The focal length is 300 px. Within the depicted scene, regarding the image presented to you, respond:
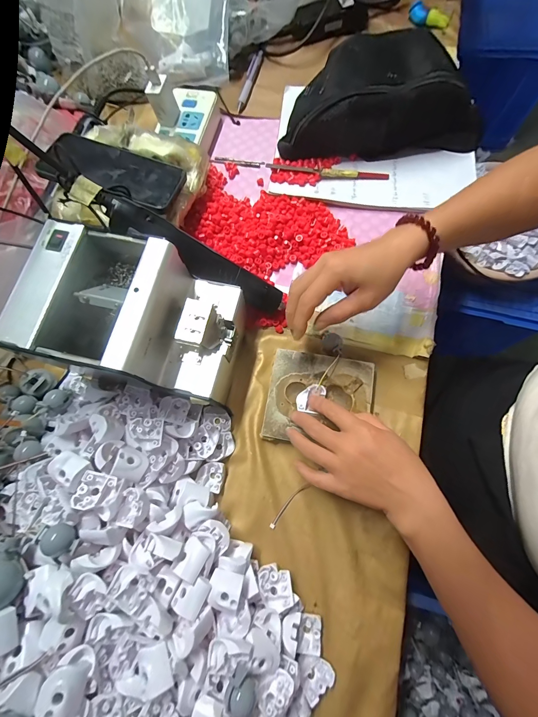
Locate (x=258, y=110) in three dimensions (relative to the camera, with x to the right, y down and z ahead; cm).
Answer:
(-1.9, -43.9, 53.3)

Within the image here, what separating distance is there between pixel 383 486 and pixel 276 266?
29.9cm

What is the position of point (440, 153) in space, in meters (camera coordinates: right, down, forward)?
(0.259, -0.311, 0.455)

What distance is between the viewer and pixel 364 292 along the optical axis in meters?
0.266

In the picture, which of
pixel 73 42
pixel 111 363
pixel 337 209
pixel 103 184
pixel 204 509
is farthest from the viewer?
pixel 73 42

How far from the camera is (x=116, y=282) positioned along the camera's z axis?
319 millimetres

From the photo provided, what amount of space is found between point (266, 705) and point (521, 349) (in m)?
1.500

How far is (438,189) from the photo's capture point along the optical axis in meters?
0.436

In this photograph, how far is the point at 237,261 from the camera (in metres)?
0.403

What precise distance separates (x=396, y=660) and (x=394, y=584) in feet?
0.228

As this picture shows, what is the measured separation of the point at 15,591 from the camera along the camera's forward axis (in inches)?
9.94

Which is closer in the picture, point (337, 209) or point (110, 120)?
point (337, 209)

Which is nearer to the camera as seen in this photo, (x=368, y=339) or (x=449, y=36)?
(x=368, y=339)

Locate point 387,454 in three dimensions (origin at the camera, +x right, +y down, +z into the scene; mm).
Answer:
(104, 85, 265)

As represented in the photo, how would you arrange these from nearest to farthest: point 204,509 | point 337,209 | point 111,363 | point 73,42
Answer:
1. point 111,363
2. point 204,509
3. point 337,209
4. point 73,42

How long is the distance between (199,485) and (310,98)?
21.29 inches

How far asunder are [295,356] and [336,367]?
0.050m

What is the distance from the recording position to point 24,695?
235 millimetres

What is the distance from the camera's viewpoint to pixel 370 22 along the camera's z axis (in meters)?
0.578

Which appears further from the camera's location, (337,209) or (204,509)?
(337,209)

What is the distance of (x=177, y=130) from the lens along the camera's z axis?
0.471 metres

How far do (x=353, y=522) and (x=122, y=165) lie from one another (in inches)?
20.41

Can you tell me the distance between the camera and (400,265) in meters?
0.260
